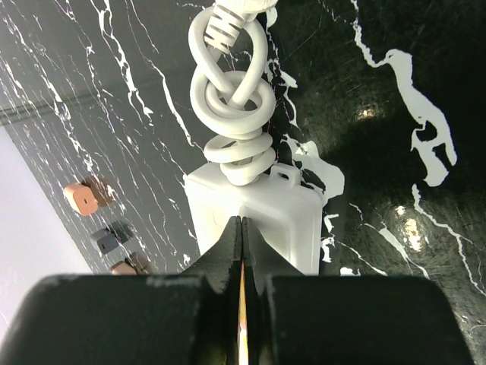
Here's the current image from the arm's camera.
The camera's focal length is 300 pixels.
**Judging by the image, how wide do you think the small grey block at (103, 241) is? Round it.**
I'd say 0.03 metres.

